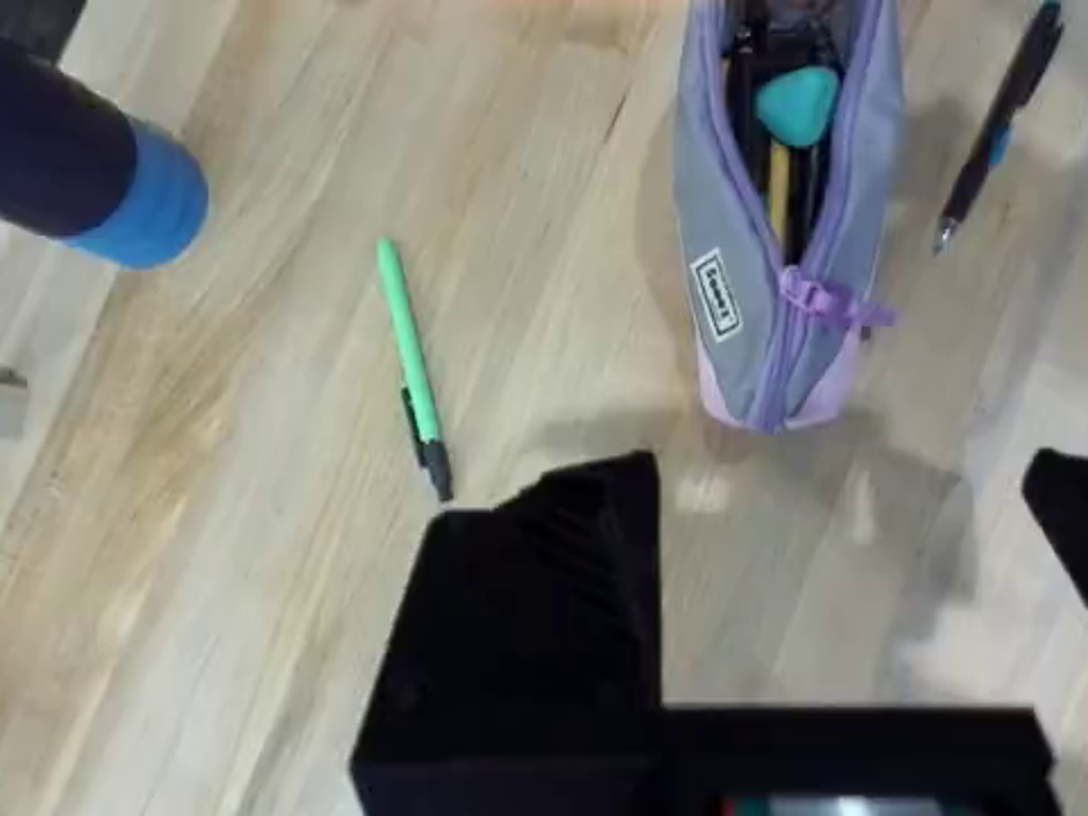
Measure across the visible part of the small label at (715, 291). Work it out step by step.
True span ≈ 3.7 cm
Edges: (704, 258), (729, 333)
Span in pixels = √((729 − 704)² + (333 − 258)²) = 79 px
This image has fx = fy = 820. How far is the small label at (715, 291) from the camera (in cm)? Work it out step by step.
Depth = focal length × true span ÷ span in pixels = 820 × 3.7 ÷ 79 = 38.4 cm
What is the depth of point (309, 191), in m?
0.456
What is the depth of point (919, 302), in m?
0.427
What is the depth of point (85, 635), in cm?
44.1
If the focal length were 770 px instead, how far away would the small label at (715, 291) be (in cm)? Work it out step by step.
Depth = focal length × true span ÷ span in pixels = 770 × 3.7 ÷ 79 = 36.1 cm
